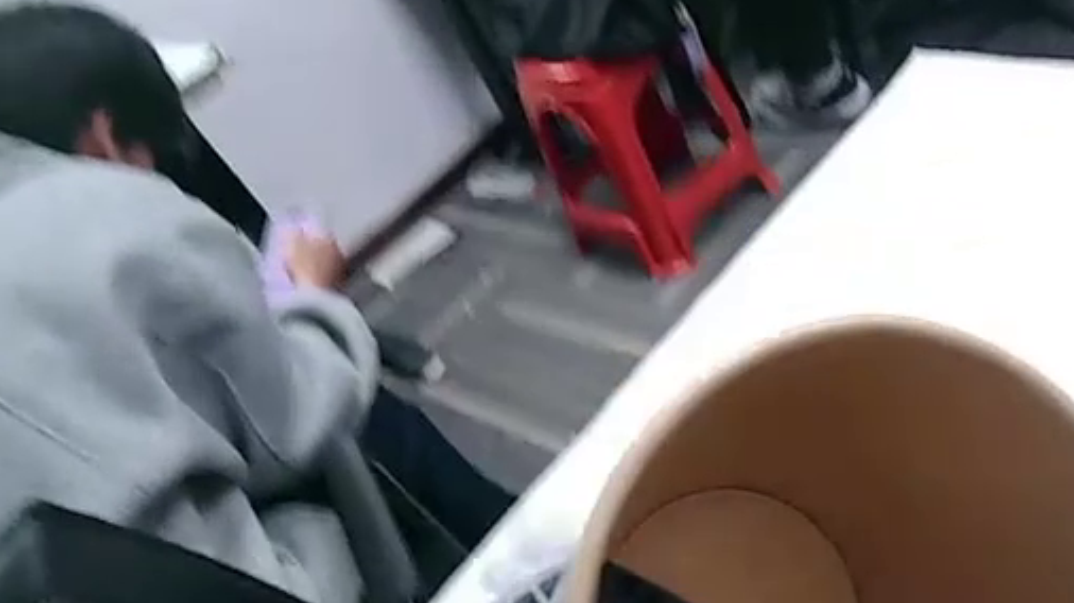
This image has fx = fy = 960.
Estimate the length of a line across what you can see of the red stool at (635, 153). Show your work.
Actual span ≈ 40.0 cm
Edges: (556, 184), (740, 113)
Span in the image = √((740 − 556)² + (184 − 113)²) = 197 px
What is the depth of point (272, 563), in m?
0.77
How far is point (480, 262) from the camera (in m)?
2.14
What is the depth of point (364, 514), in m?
0.76
